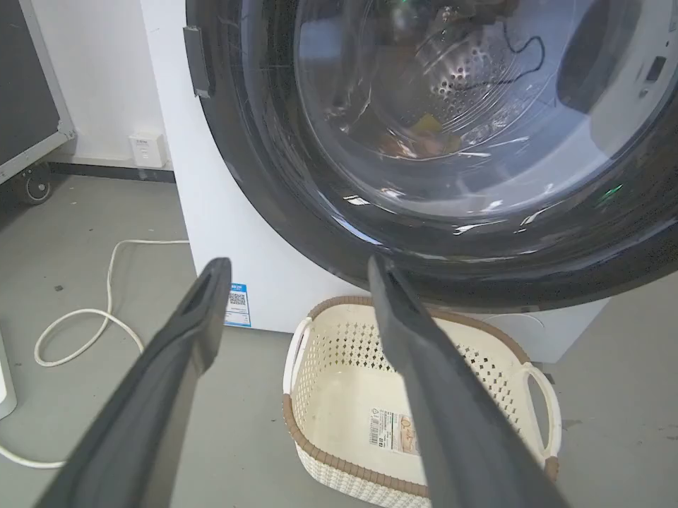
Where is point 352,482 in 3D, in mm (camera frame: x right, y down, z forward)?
(14, 245, 373)

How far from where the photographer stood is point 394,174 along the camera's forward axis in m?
0.423

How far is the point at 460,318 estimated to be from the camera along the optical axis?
51.0 cm

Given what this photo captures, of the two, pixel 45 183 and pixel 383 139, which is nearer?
pixel 383 139

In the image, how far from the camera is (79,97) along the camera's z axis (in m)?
0.896

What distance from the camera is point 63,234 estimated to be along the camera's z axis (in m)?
0.821

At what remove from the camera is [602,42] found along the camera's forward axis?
1.081 ft

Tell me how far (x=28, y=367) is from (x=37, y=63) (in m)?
0.797

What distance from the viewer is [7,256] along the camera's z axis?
74.7cm

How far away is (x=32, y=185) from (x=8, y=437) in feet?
2.464

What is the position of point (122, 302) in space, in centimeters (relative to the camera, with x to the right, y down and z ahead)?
(-44.5, 10.1, 66.8)

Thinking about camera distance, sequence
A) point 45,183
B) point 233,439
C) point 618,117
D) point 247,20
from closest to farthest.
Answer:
point 247,20 < point 618,117 < point 233,439 < point 45,183

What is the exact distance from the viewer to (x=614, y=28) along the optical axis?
0.321 metres

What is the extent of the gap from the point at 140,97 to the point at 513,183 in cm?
96.3

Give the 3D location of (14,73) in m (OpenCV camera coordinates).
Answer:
(-0.800, -0.448, 0.736)

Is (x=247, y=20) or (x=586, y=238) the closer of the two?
(x=247, y=20)

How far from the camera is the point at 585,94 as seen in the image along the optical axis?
359mm

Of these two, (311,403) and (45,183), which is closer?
(311,403)

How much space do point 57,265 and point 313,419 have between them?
69.1 cm

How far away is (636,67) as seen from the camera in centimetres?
33.8

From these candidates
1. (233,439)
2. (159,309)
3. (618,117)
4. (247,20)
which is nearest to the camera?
(247,20)

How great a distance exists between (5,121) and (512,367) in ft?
3.846

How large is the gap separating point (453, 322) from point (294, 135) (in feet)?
1.127
